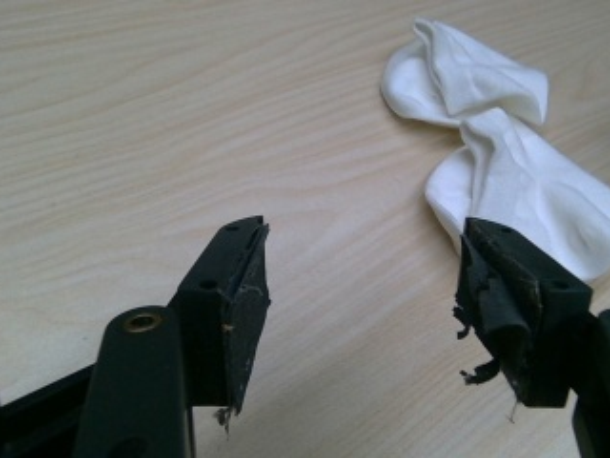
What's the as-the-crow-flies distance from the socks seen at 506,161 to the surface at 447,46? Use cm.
8.3
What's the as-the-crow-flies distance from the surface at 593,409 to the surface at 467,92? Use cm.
18.7
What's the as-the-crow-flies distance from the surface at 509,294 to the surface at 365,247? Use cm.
9.8
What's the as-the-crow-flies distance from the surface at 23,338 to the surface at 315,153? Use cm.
13.7
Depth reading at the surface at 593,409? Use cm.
6.4
